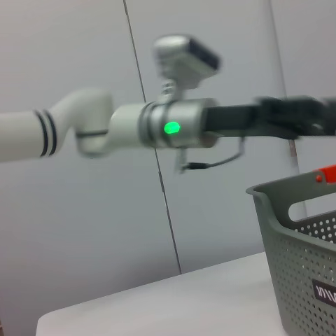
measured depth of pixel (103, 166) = 898 mm.
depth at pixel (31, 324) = 888 mm.
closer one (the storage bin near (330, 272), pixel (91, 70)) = The storage bin near (330, 272).
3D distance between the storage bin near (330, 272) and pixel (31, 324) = 685 mm.
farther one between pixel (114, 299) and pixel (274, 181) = Pixel (114, 299).
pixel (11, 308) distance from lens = 883 mm.
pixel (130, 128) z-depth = 599 mm.
